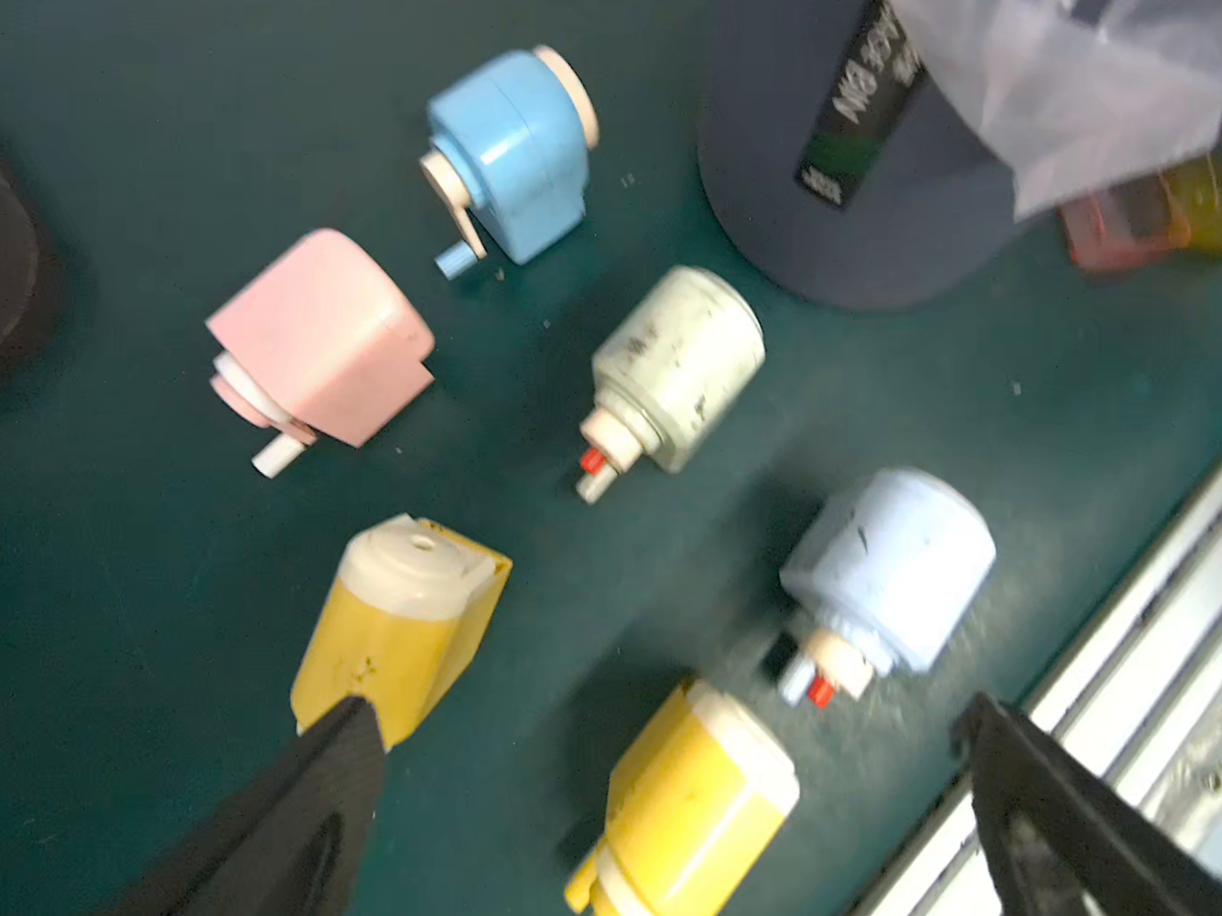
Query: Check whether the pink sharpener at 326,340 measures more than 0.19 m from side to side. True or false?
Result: False.
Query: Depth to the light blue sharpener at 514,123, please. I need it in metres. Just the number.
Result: 0.275
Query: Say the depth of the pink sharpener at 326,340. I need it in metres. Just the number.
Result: 0.244
